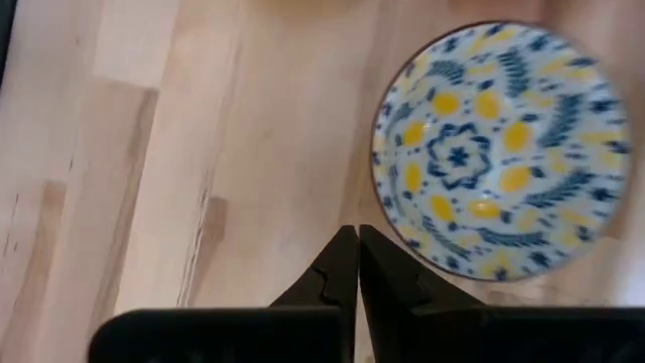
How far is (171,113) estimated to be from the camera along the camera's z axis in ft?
0.670

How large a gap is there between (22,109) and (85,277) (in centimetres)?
11.3

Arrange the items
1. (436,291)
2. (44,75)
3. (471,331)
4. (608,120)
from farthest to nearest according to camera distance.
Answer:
(44,75) > (608,120) > (436,291) > (471,331)

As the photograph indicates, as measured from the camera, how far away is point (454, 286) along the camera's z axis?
0.064 metres

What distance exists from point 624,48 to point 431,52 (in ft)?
0.503

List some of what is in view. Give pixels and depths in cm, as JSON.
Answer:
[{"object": "patterned bowl", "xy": [502, 151], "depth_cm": 19.4}]

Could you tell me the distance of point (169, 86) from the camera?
0.204 meters

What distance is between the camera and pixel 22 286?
0.206m

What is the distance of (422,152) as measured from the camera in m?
0.195

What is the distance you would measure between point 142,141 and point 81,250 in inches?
3.15

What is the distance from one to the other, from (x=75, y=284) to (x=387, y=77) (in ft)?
0.783

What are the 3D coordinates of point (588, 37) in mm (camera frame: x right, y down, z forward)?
(166, -92, 206)

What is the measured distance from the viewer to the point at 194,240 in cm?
20.6

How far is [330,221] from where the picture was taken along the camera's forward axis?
207 millimetres

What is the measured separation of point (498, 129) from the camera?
19.3 centimetres

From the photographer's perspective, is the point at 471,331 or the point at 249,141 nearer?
the point at 471,331

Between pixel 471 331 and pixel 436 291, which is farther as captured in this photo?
pixel 436 291

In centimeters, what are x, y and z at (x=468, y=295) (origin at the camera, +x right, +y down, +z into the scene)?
(2.6, 2.1, 6.1)
